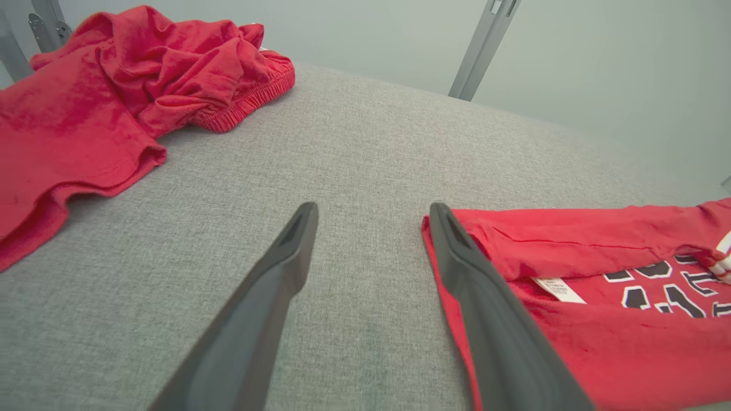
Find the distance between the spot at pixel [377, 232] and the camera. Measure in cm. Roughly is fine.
18 centimeters
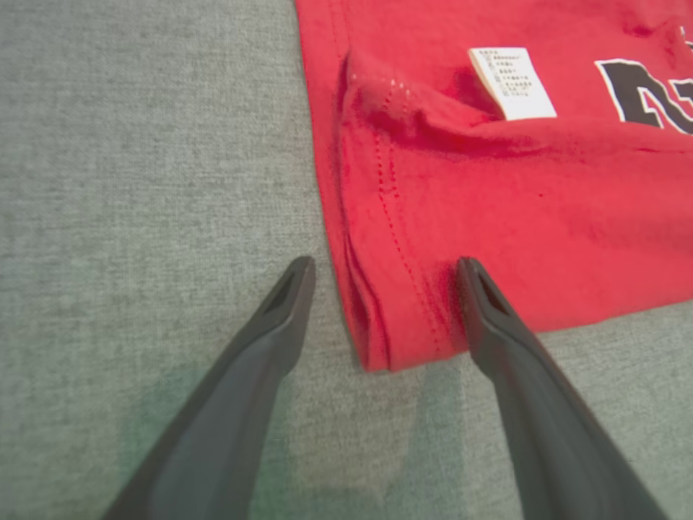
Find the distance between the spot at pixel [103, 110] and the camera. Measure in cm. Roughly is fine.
9 centimeters
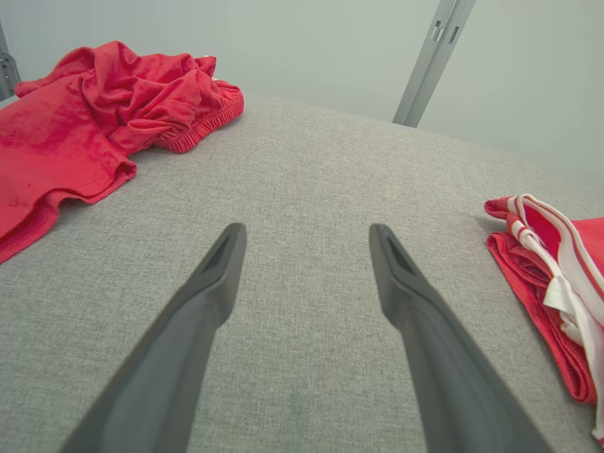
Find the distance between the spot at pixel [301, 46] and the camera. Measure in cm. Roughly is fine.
62 centimeters
